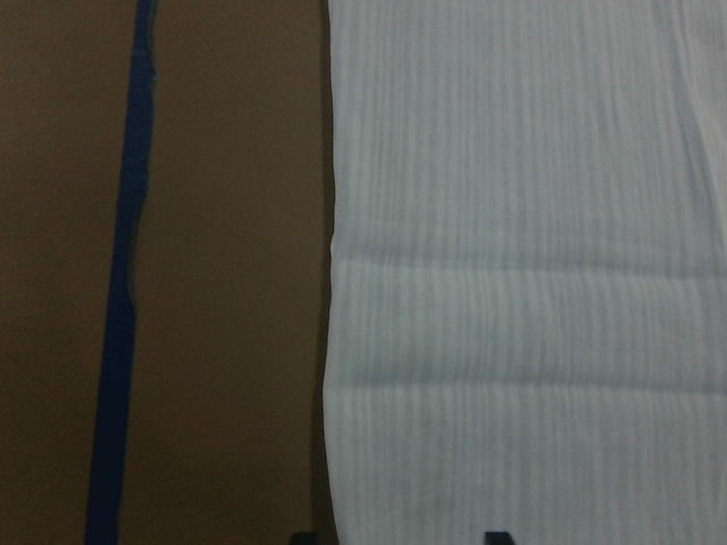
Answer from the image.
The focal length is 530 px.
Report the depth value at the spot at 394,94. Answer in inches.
Somewhere near 8 in.
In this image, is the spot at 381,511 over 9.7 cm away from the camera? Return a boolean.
True
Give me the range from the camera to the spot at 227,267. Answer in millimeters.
Somewhere near 185 mm.
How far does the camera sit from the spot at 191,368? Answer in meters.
Around 0.18 m.
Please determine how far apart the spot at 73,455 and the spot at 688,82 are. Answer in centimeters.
Straight line: 27 cm.
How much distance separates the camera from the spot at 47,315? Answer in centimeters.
Maybe 18 cm.
